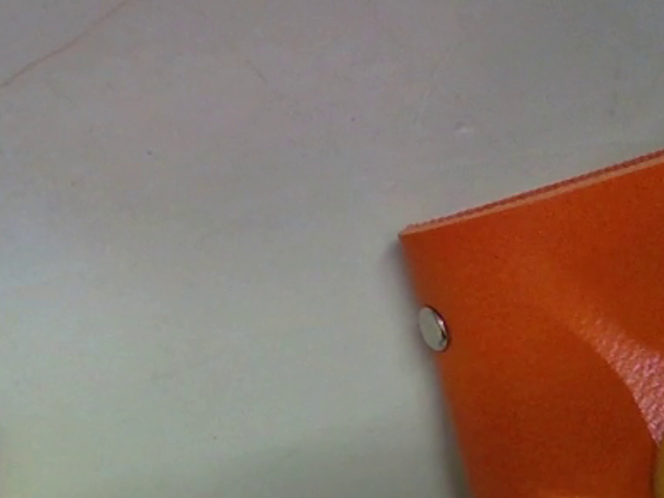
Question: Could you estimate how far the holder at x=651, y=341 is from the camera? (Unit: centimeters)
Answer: Somewhere near 9.3 cm.

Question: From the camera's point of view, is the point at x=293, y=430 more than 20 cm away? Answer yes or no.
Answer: No

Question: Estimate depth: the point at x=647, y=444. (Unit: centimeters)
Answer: 9.4 cm from the camera.

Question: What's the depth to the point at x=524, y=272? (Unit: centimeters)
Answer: About 9.1 cm from the camera.

